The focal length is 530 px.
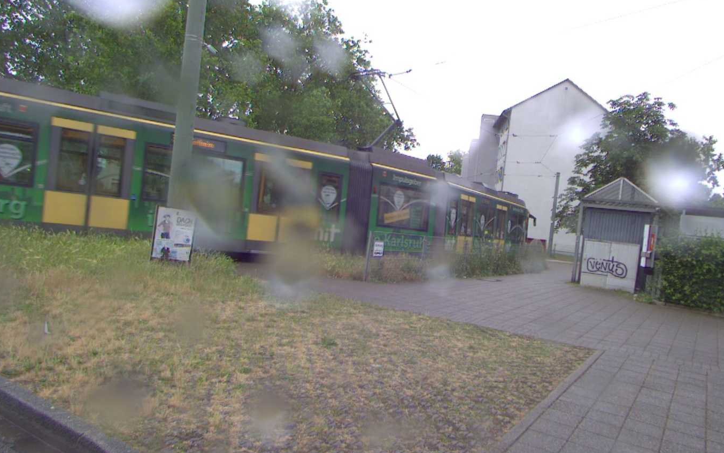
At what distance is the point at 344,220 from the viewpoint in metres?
14.7

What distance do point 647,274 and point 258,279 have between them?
1143cm

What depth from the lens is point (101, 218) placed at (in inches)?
470

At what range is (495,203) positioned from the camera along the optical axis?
72.5ft

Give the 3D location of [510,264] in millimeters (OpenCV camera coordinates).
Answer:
(5537, 1372, 19152)

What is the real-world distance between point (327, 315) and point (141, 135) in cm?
714

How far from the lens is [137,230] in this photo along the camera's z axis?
483 inches

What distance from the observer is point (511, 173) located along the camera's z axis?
53.7 meters

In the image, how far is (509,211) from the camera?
23.8 m

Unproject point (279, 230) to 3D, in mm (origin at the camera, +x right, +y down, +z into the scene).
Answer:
(-2101, 100, 13796)

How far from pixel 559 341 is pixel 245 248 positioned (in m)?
8.45

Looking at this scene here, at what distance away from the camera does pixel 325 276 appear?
1235cm

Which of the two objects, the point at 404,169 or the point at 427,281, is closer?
the point at 427,281

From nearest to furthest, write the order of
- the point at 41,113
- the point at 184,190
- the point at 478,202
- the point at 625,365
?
1. the point at 625,365
2. the point at 184,190
3. the point at 41,113
4. the point at 478,202

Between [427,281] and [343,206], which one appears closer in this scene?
[427,281]

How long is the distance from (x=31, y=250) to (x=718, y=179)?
73.0 meters

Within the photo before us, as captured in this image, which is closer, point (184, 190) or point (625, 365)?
point (625, 365)

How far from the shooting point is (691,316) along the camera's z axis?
35.0 ft

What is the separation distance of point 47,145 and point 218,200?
356cm

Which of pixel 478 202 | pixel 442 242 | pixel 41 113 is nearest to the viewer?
pixel 41 113

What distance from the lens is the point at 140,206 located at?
12.2m

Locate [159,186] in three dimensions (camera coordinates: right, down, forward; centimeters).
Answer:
(-457, -86, 1243)

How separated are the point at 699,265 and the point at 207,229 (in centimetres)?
1150
